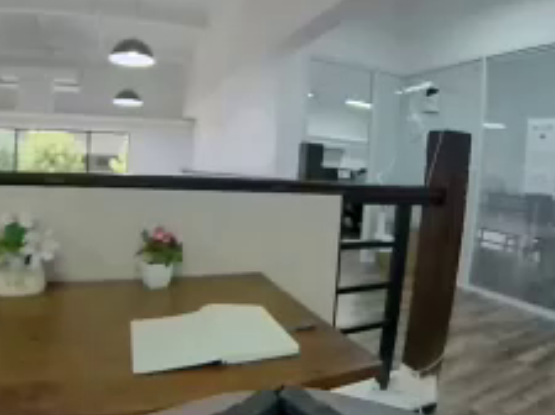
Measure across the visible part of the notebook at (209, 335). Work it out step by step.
True size: about 28.1 cm
Endpoints: (131, 344), (281, 328)
Size in pixels = sqrt((281 - 131)^2 + (344 - 328)^2) = 151 px
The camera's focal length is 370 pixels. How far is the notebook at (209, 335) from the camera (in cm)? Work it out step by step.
Distance = focal length * true size / size in pixels = 370 * 28.1 / 151 = 68.9 cm
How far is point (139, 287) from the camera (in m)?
0.919
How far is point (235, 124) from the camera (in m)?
4.542
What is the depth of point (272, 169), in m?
3.810
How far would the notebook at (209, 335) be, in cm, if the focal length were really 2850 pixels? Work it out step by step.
Distance = focal length * true size / size in pixels = 2850 * 28.1 / 151 = 530.4 cm
